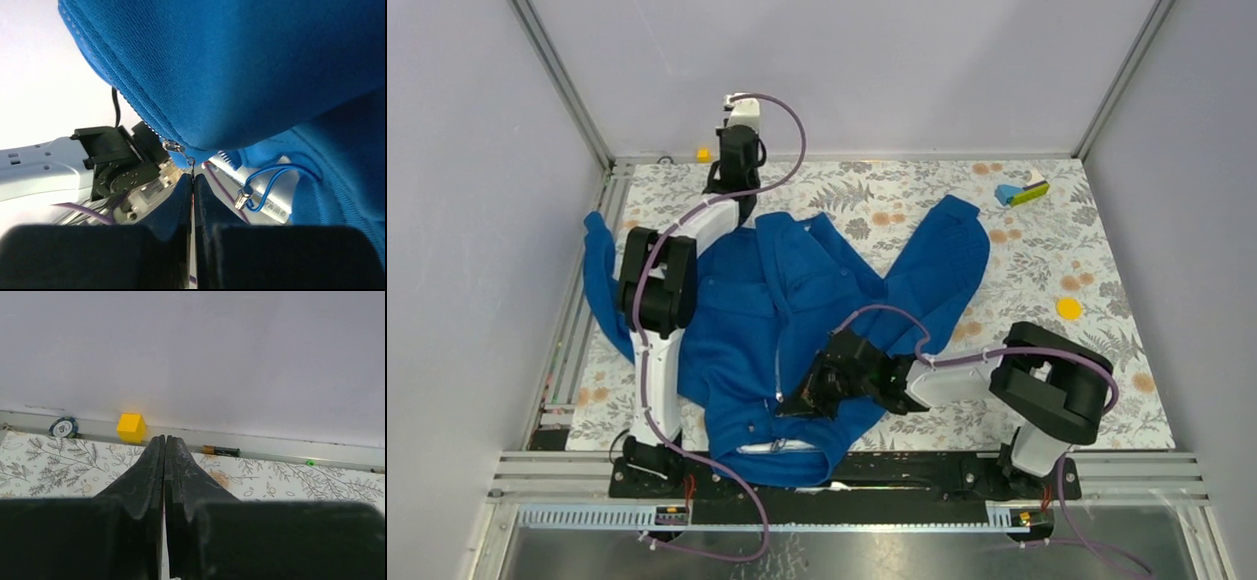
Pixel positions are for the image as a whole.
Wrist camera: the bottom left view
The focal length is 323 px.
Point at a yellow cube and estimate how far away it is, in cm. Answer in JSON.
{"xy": [131, 427], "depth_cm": 38.0}
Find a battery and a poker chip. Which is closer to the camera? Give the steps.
Battery: at (220, 450), depth ≈ 35.7 cm
Poker chip: at (64, 427), depth ≈ 42.5 cm
Depths: 35.7 < 42.5
Closer to the camera: battery
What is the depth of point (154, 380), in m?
0.328
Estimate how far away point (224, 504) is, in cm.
3.2
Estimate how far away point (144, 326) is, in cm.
27.1
